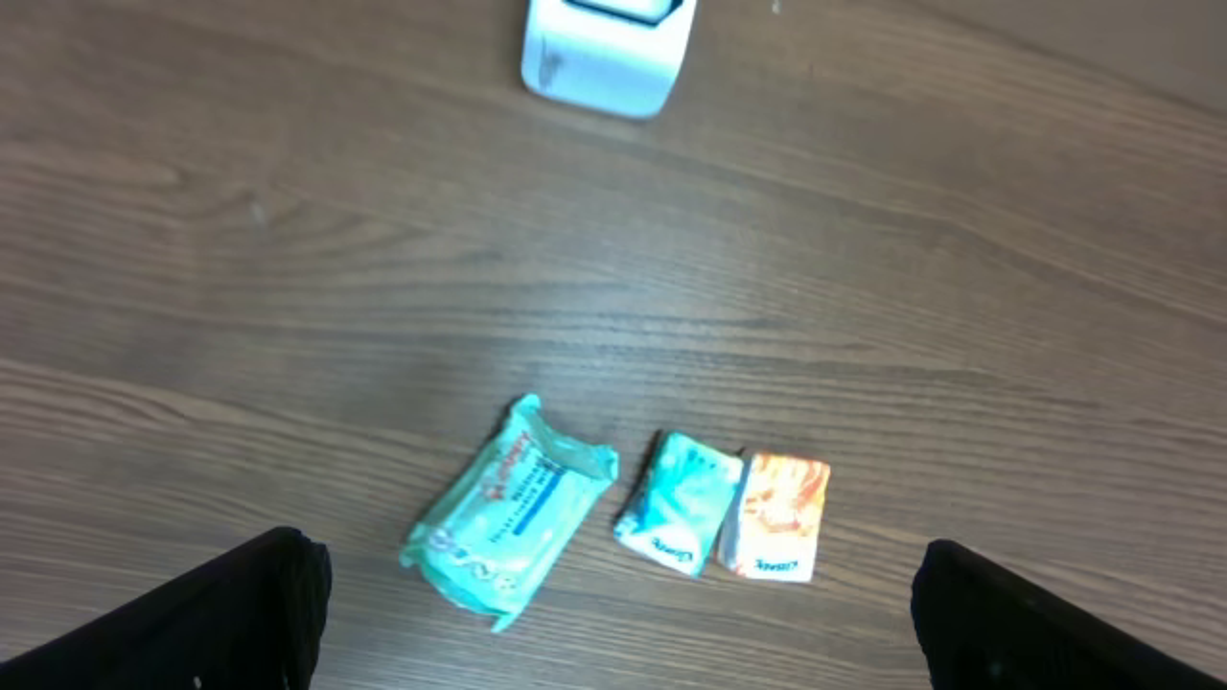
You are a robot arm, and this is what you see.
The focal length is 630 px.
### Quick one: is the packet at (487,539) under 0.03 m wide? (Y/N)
N

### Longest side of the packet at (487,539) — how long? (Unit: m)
0.111 m

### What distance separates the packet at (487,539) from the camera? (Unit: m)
0.347 m

